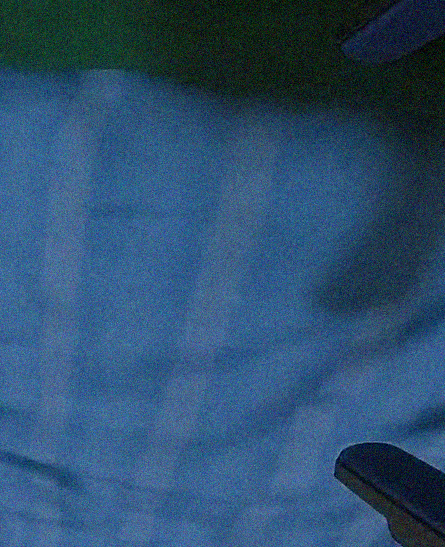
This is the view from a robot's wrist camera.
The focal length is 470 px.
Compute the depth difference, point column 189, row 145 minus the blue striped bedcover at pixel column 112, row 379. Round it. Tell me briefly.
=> Looks like -5 cm.
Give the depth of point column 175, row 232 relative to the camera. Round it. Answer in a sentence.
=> I'd estimate 19 cm.
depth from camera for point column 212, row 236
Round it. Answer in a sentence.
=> The camera is 18 cm from point column 212, row 236.
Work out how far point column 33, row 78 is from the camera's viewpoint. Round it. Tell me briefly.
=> 18 cm or so.
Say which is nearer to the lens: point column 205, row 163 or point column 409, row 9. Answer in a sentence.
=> Point column 409, row 9 is nearer the lens.
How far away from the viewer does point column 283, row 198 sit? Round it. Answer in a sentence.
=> I'd say 17 cm.
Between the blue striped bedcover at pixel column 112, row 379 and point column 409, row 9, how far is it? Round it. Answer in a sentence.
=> That's roughly 20 cm.
